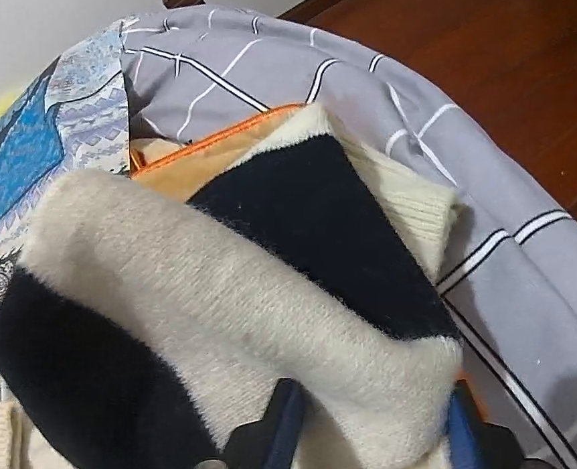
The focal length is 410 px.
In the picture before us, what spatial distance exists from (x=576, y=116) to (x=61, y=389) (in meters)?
0.949

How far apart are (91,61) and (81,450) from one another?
563 mm

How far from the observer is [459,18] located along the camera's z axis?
106.0 cm

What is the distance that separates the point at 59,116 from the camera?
393 mm

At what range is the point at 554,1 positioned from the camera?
3.053 ft

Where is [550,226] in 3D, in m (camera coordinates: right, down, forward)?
(0.120, -0.007, 0.165)

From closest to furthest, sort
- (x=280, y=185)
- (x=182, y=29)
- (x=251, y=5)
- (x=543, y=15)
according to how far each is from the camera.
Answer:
1. (x=280, y=185)
2. (x=182, y=29)
3. (x=543, y=15)
4. (x=251, y=5)

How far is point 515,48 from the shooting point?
887 millimetres

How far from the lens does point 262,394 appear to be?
0.116m

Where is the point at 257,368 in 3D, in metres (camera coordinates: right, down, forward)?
(-0.010, 0.039, 0.118)

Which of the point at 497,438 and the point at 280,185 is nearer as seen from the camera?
the point at 497,438

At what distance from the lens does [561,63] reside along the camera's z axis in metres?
0.792

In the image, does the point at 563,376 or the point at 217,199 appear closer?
the point at 563,376

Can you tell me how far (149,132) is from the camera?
1.193 ft

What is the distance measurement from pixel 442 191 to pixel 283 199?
70 millimetres

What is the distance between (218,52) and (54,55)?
1.243 metres

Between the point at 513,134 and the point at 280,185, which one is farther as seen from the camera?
the point at 513,134

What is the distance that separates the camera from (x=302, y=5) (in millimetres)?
1433

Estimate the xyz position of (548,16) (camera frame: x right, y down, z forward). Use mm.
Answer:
(697, -669, 903)

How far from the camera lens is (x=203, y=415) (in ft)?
0.388

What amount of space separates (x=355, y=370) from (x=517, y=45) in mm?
1110

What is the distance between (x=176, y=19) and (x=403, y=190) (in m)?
0.416

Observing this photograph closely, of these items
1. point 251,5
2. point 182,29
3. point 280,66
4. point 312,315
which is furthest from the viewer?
point 251,5
